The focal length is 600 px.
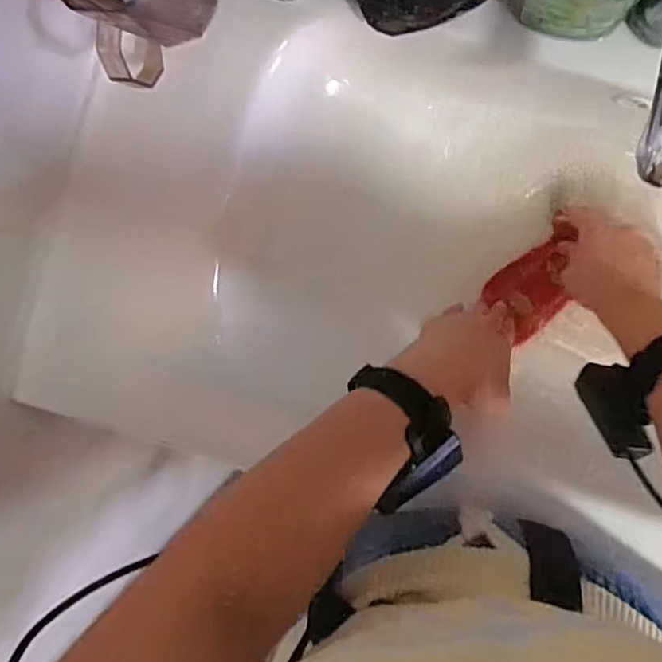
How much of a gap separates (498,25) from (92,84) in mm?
307

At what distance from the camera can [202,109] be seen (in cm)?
47.3

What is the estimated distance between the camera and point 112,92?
46.5 cm

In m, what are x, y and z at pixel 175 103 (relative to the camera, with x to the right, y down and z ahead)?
(-0.119, -0.183, 0.474)

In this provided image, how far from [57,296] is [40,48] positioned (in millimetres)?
184

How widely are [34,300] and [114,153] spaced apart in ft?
0.406

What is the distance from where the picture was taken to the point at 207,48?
45.3cm

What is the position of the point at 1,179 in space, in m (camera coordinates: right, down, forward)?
(-0.210, -0.105, 0.425)

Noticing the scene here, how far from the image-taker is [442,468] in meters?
0.433

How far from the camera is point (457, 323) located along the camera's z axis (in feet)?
1.534

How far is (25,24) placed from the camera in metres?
0.396

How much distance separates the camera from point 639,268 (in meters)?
0.446

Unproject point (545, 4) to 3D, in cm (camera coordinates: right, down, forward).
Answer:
(13.2, -20.4, 32.7)

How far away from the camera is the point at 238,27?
43.8cm

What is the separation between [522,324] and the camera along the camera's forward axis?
54.9 centimetres
